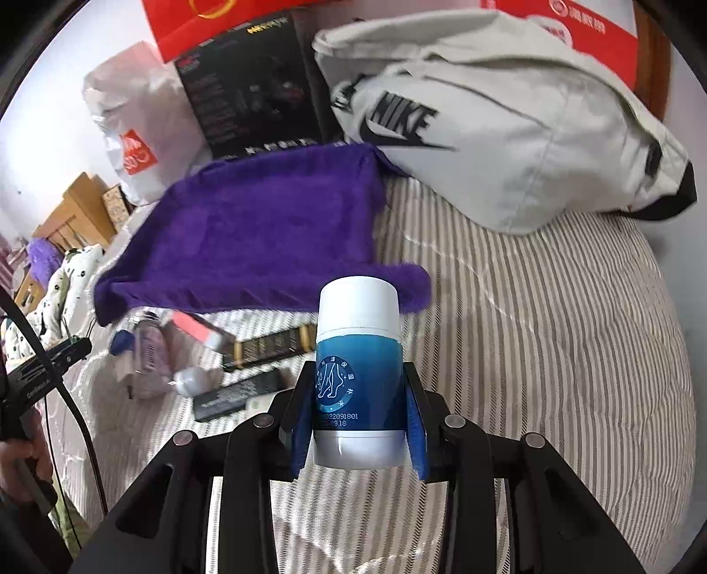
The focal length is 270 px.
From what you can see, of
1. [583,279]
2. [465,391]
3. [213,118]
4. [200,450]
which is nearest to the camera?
[200,450]

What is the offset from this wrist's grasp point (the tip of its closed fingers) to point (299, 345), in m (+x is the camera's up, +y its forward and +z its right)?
(0.005, 0.056, -0.043)

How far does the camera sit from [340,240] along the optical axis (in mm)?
239

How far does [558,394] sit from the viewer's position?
0.144 metres

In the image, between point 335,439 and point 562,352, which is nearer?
point 335,439

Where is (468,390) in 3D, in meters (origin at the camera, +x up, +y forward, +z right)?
(-0.058, 0.159, 0.070)

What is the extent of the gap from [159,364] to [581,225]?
0.447 m

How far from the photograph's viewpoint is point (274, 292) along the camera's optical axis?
0.186 m

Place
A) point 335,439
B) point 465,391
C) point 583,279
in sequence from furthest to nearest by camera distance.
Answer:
point 583,279 > point 465,391 > point 335,439

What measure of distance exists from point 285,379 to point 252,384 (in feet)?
0.078

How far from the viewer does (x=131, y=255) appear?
0.267 m

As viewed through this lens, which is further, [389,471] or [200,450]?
[389,471]

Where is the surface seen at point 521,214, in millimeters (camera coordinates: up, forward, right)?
(74, 198, 140)

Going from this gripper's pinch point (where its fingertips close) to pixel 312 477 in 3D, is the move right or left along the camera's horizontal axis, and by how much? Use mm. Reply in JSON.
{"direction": "left", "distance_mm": 30}

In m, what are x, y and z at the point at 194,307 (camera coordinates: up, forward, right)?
(-0.007, 0.215, -0.151)

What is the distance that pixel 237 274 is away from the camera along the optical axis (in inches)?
9.38

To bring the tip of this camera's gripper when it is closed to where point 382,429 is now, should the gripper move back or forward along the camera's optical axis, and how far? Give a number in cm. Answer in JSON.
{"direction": "back", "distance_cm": 4.4}

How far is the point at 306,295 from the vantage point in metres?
0.183

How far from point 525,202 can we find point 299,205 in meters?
0.223

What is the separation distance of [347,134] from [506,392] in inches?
13.62

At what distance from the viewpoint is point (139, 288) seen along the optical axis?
214 millimetres

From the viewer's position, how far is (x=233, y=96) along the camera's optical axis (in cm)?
28.7

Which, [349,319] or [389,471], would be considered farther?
[389,471]

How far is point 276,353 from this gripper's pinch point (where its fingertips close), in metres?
0.081

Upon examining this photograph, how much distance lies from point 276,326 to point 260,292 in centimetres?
3.2

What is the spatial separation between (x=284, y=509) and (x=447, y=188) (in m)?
0.292

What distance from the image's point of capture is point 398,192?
0.278 m
